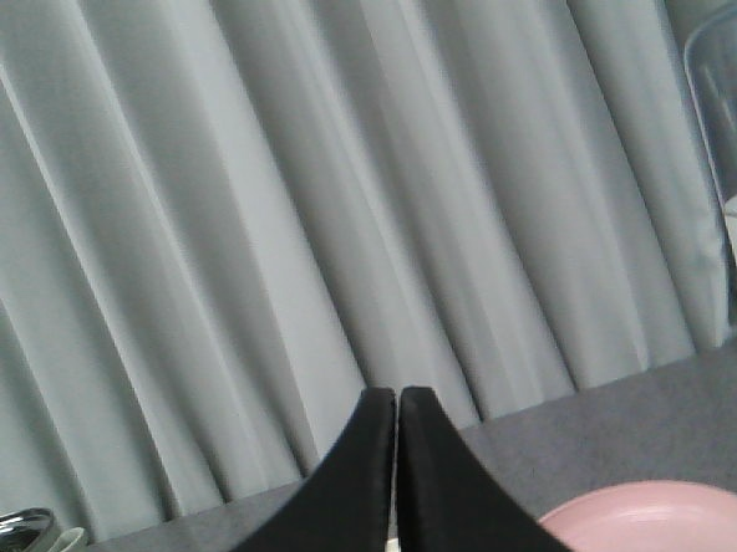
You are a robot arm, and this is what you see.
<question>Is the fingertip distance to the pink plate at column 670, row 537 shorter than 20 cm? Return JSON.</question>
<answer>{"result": false}</answer>
